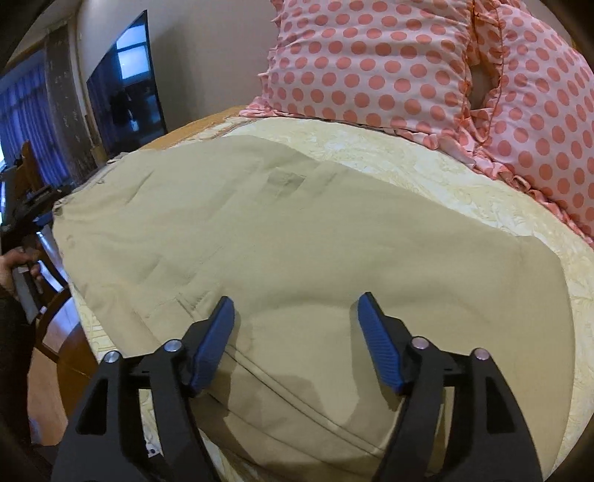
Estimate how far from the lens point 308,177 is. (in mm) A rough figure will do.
194 millimetres

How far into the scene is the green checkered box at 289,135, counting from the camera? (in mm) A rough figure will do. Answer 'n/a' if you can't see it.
n/a

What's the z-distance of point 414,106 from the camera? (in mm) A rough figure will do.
287 millimetres

